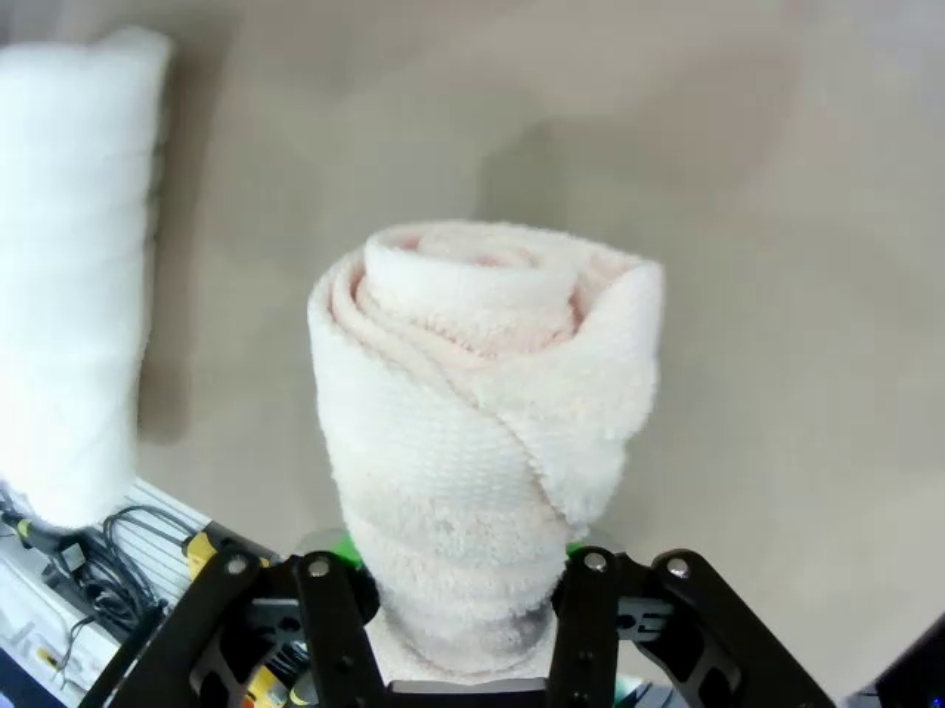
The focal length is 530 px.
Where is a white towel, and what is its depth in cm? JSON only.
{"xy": [483, 353], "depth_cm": 8.7}
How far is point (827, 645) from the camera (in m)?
0.234
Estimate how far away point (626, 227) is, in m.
0.170
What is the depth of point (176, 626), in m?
0.079
